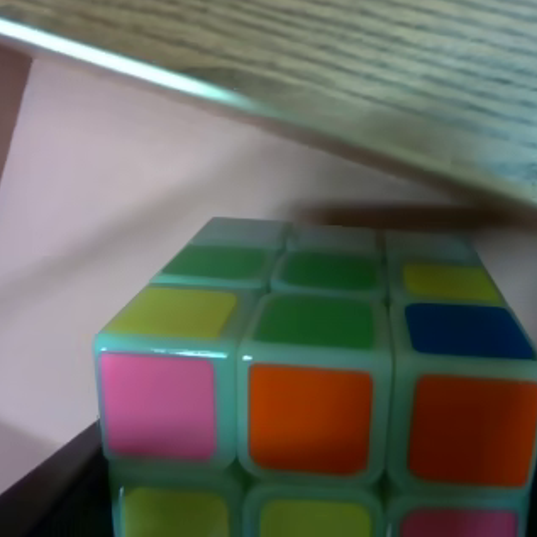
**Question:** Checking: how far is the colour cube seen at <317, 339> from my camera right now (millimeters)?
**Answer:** Approx. 67 millimeters.

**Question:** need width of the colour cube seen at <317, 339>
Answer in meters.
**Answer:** Approx. 0.018 meters.

